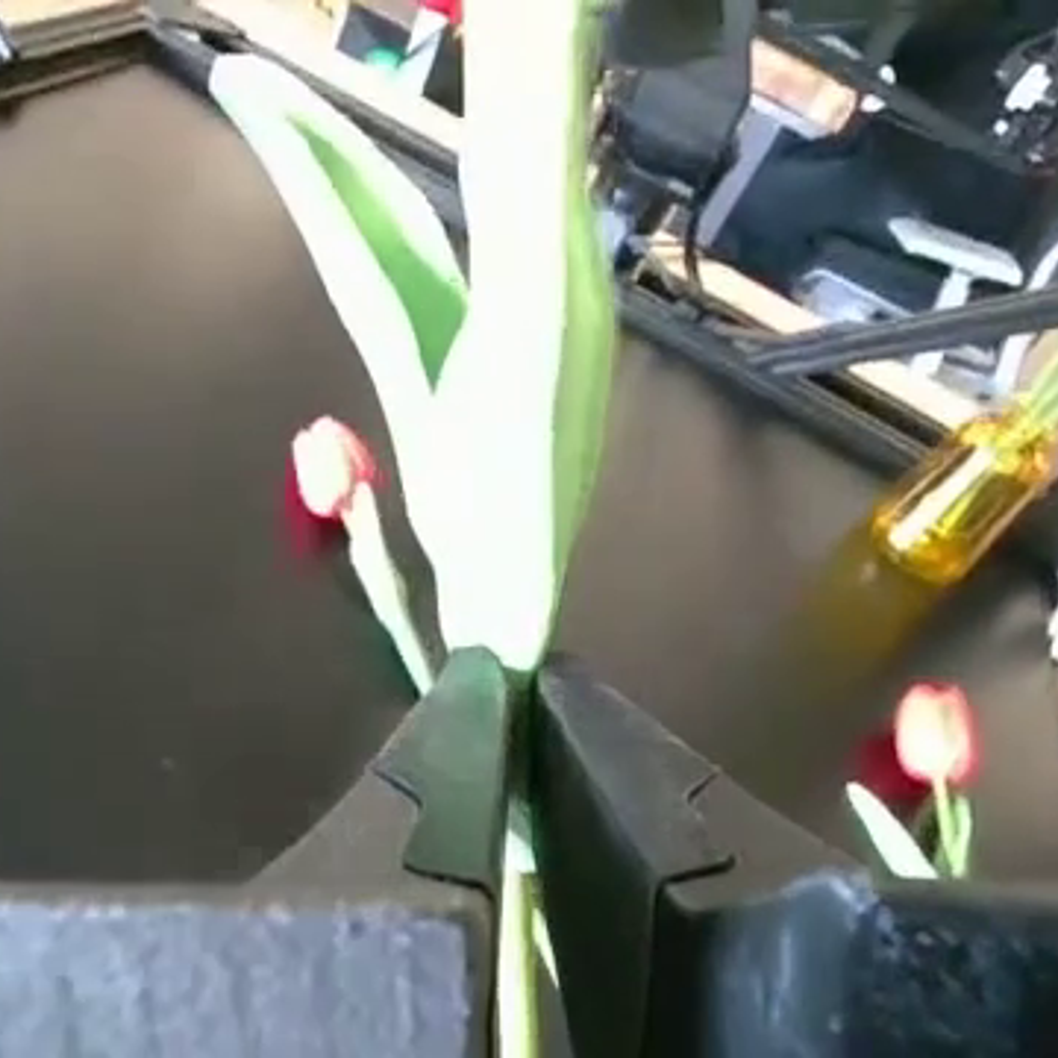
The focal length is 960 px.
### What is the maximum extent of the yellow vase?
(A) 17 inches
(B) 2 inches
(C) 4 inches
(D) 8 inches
C

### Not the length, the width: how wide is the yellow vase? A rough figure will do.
2 inches

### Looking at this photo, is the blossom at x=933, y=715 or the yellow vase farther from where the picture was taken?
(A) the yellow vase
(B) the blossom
A

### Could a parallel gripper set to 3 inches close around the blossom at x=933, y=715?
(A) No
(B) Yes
B

